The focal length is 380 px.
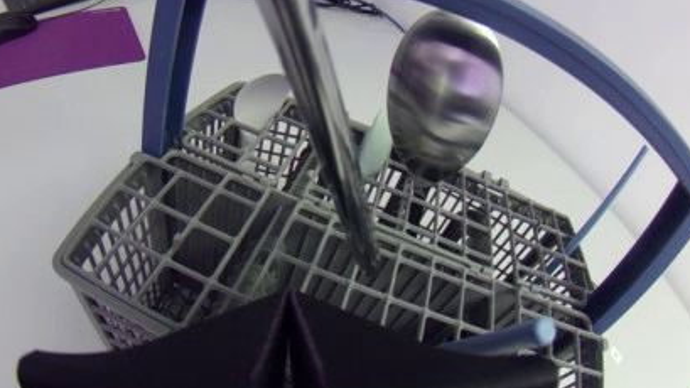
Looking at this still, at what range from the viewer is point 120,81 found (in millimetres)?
382

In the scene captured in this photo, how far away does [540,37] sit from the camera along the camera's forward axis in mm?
87

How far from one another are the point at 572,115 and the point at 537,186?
0.194 m

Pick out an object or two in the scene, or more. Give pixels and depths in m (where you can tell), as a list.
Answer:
- blue carrying handle [166, 51]: 0.119 m
- steel utensil handle [312, 83]
- spoon [447, 83]: 0.119 m
- grey cutlery basket [157, 243]

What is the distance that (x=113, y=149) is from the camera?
30.3 cm

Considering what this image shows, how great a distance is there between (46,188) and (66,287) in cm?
10.4

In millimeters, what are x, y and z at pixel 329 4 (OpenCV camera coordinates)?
(-24, -433, 802)

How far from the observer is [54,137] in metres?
0.290

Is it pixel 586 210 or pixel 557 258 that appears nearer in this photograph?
pixel 557 258

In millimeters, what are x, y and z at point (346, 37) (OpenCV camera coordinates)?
(9, -286, 665)

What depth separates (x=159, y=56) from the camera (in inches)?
4.71

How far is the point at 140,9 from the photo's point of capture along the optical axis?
55.8 centimetres

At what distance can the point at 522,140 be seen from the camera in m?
0.569

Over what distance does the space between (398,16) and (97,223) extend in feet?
2.805

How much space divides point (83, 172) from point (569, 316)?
1.170 feet

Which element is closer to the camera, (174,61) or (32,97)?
(174,61)

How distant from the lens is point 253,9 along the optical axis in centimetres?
66.5

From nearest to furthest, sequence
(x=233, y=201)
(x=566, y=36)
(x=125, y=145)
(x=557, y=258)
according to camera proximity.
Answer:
(x=566, y=36) → (x=233, y=201) → (x=557, y=258) → (x=125, y=145)
